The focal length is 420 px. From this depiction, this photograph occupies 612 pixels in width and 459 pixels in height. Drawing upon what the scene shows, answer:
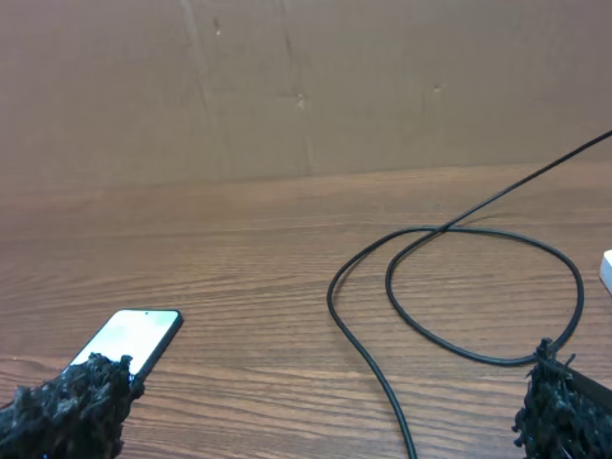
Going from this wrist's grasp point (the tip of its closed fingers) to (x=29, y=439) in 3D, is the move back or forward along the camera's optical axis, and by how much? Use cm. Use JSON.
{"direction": "back", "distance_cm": 2.8}

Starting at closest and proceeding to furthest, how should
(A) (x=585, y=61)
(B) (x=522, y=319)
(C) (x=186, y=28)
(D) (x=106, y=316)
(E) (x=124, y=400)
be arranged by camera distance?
(E) (x=124, y=400) < (B) (x=522, y=319) < (D) (x=106, y=316) < (A) (x=585, y=61) < (C) (x=186, y=28)

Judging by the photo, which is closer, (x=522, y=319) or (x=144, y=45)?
(x=522, y=319)

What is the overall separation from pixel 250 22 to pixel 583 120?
0.467 m

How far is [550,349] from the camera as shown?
0.299 meters

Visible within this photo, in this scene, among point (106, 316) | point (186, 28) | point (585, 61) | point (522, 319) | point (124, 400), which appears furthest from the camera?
point (186, 28)

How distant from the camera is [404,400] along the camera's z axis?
11.21 inches

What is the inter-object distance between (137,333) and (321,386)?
184mm

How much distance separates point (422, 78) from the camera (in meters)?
0.548

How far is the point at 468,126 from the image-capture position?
565 mm

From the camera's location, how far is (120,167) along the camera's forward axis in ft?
2.425

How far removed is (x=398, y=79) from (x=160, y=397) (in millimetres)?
471

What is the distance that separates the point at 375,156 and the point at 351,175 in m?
0.046

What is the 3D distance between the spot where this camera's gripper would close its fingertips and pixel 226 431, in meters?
0.232

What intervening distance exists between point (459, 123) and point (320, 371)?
0.411 m

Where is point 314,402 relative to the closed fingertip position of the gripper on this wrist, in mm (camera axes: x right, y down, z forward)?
(1, 90, 204)

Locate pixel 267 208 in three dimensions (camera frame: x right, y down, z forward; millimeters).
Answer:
(-53, -29, 583)

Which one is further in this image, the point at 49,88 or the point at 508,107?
the point at 49,88

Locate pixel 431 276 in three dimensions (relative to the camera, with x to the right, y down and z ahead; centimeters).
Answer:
(12.2, 4.5, 39.3)

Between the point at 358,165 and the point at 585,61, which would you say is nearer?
the point at 585,61

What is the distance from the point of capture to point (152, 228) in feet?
1.936

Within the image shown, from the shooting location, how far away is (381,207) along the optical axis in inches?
20.72

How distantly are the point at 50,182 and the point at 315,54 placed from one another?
0.559m

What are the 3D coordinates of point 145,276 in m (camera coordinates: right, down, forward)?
(-0.182, 0.053, 0.486)

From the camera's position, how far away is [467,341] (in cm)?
31.8

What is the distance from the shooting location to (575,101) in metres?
0.515

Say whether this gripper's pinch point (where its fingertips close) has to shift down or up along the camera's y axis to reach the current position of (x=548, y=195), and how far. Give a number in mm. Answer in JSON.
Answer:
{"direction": "up", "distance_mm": 75}
